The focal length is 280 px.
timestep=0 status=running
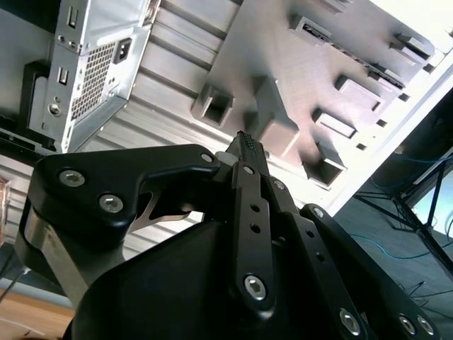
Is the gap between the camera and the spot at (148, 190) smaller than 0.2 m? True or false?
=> true
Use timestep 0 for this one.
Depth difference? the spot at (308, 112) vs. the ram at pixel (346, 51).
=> 0.047 m
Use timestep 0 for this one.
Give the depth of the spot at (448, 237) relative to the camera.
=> 1.409 m
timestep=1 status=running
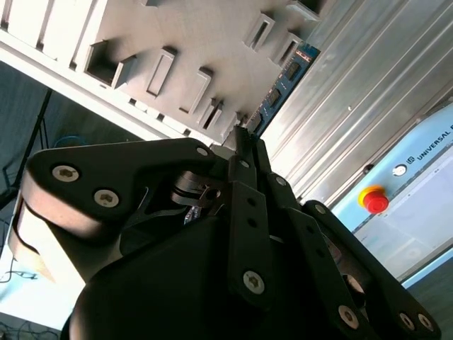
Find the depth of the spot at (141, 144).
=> 0.102 m
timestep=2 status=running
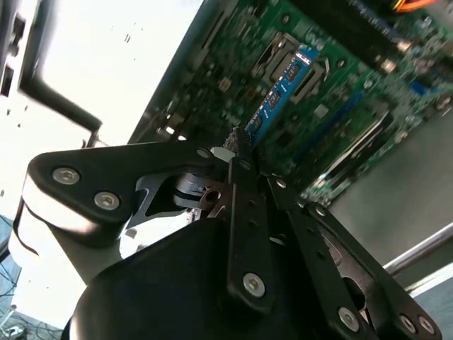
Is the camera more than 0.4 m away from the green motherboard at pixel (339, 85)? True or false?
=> false
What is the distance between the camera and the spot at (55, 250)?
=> 0.071 m
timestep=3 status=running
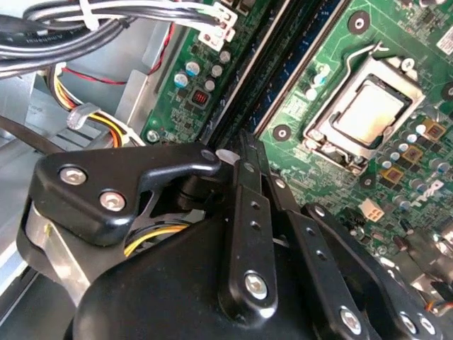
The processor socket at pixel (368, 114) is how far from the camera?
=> 0.174 m
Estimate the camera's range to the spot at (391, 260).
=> 0.240 m
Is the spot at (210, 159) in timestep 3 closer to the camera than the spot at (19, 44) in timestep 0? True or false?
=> true
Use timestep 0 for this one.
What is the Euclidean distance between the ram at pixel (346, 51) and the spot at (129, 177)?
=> 0.306 m
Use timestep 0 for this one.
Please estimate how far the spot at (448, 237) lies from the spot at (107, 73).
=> 1.744 m
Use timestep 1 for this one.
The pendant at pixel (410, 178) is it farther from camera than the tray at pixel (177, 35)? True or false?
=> true
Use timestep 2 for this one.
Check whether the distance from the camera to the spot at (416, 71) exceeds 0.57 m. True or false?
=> false
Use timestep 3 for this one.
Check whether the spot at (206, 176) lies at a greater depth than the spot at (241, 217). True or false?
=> true
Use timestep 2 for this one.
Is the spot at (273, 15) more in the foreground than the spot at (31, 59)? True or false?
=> false
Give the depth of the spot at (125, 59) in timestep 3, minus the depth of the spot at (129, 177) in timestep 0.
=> 0.092 m
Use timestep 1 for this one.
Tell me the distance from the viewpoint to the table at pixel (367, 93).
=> 0.347 m
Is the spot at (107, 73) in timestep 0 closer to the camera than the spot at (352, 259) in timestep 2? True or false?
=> false
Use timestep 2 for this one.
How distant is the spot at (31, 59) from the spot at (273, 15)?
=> 0.222 m
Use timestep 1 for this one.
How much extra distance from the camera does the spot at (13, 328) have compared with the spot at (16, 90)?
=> 0.816 m
